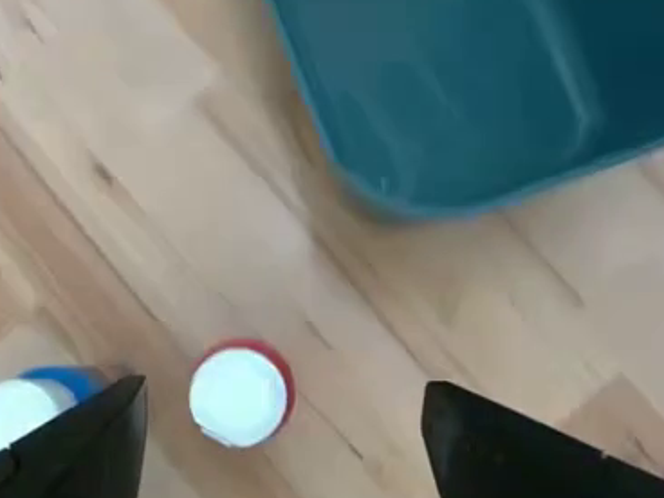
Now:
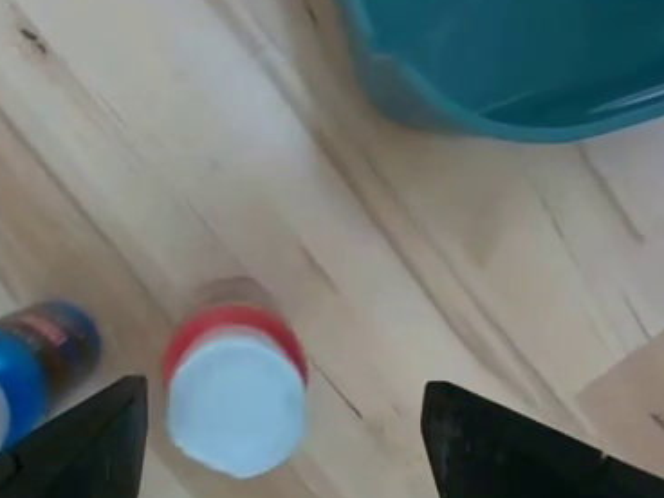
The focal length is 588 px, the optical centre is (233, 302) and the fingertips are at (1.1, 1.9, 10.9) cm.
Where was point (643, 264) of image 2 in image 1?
[586, 320]
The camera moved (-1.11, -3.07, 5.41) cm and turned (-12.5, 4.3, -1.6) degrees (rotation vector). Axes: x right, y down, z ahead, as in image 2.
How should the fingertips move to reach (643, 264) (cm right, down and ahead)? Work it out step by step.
Match in image 1: (586, 320)
Lens distortion: small
With the camera's turn undone = (586, 320) rotated by (12.5, -4.3, 1.6) degrees = (534, 201)
Disparity in x = 534 − 643 = -109 px
Pixels from centre = 534 − 233 = 301 px
Depth = (focal length × move right − pixels from centre × move ahead) ÷ disparity = (588 × (-1.11) − 301 × 5.41) ÷ (-109) = (-652.68 − 1628.41) ÷ (-109) = -2281.09 ÷ (-109) = 20.9 cm
Right of the camera ≈ 14.8 cm
Down from the camera ≈ -1.4 cm
From the fingertips = (right, down, depth) − fingertips = (14.8, -1.4, 20.9) − (1.1, 1.9, 10.9) = (13.7, -3.3, 10.0) cm
Between the fingers? no
